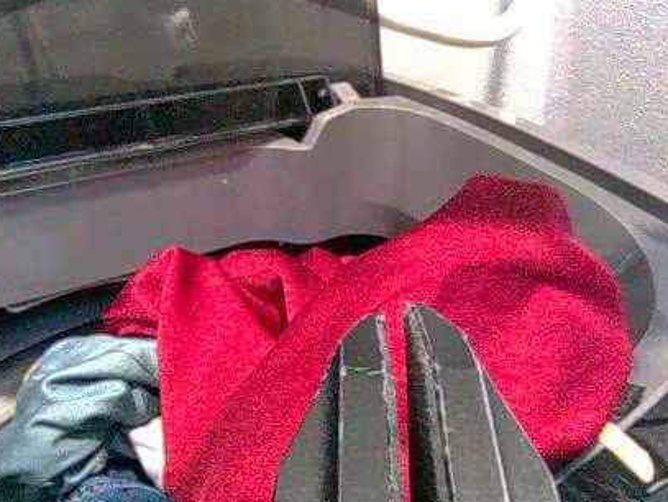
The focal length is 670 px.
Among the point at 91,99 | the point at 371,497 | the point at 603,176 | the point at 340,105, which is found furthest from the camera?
the point at 340,105

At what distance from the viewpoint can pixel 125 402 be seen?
0.279m

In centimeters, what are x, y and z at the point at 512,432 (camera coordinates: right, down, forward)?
(2.1, 2.1, 7.9)

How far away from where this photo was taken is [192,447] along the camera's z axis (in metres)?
0.248

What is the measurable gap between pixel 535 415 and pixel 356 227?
0.283m

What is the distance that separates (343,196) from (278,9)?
12.4cm

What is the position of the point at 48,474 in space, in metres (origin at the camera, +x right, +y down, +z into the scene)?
(-0.113, 0.088, 0.260)

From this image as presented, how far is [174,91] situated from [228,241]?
3.87 inches

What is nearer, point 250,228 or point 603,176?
point 603,176

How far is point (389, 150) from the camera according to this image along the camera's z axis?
420 mm

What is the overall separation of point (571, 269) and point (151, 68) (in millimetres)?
300

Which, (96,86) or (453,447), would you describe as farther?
(96,86)

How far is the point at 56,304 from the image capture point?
0.413m

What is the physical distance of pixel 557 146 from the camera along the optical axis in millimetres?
351

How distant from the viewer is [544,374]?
0.170 meters

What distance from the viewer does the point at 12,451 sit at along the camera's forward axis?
261 mm

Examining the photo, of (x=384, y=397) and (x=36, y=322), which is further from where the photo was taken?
(x=36, y=322)

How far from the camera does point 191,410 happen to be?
0.265 m

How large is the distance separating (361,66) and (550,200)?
26.2 cm

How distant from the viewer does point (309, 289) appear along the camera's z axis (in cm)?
34.4

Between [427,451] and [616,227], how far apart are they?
253 mm

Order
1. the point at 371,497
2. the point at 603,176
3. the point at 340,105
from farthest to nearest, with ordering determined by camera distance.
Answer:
the point at 340,105 → the point at 603,176 → the point at 371,497

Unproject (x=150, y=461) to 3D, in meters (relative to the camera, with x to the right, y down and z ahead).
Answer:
(-0.076, 0.087, 0.274)
